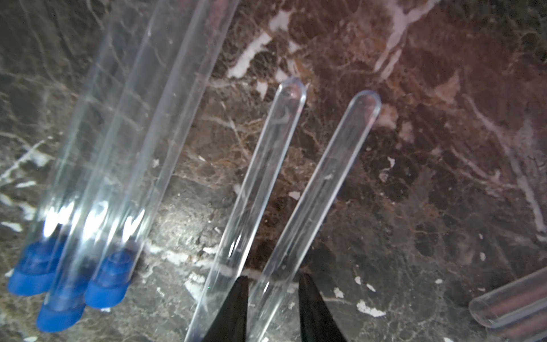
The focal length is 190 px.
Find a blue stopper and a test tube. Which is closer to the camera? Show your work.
Blue stopper: pixel (107, 289), depth ~ 8.6 cm
Test tube: pixel (268, 292), depth ~ 10.6 cm
Depths: 8.6 < 10.6
Closer: blue stopper
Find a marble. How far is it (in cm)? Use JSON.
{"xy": [434, 227], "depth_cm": 10.8}
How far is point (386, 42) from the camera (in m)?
0.094
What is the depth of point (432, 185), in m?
0.105
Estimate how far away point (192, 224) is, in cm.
9.8
